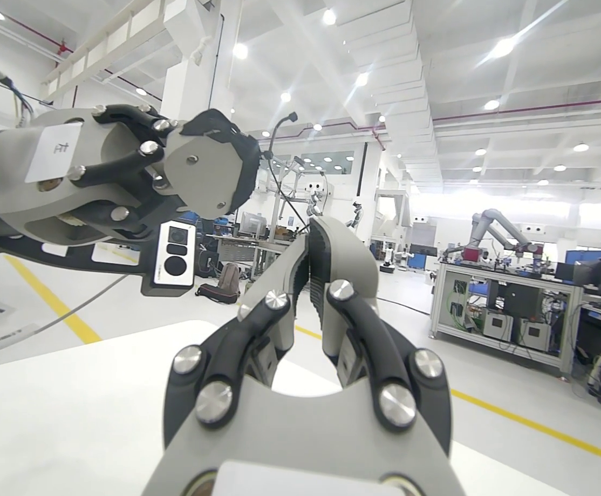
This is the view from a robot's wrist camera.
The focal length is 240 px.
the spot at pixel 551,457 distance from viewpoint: 1365 mm
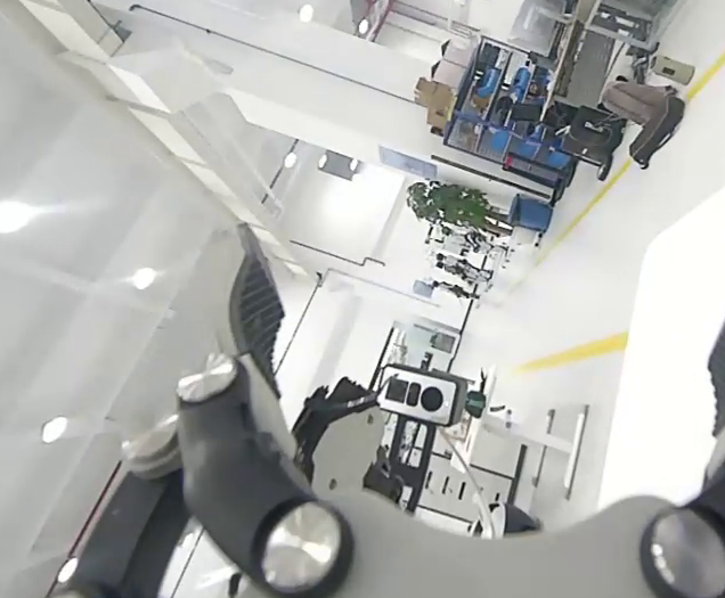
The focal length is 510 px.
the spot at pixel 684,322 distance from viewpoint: 639 mm
